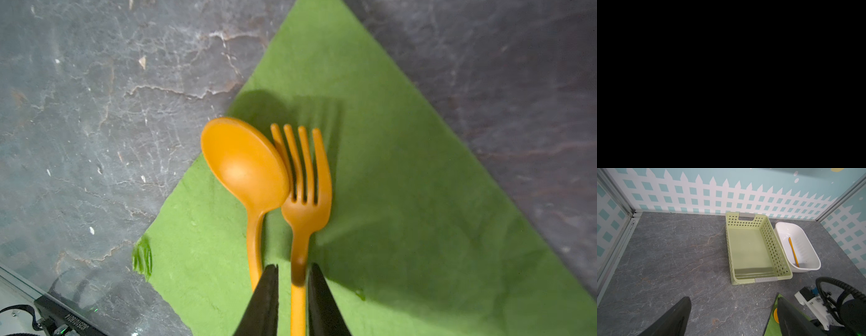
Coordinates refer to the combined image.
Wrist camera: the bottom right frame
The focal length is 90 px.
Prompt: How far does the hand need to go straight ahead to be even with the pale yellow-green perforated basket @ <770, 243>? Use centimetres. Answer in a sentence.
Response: Looking down the gripper's axis, the fingertips are behind the pale yellow-green perforated basket @ <770, 243> by 33.8 centimetres.

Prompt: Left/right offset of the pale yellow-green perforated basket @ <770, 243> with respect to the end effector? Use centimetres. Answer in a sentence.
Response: The horizontal offset in the image from the tool tip to the pale yellow-green perforated basket @ <770, 243> is 17.7 centimetres right.

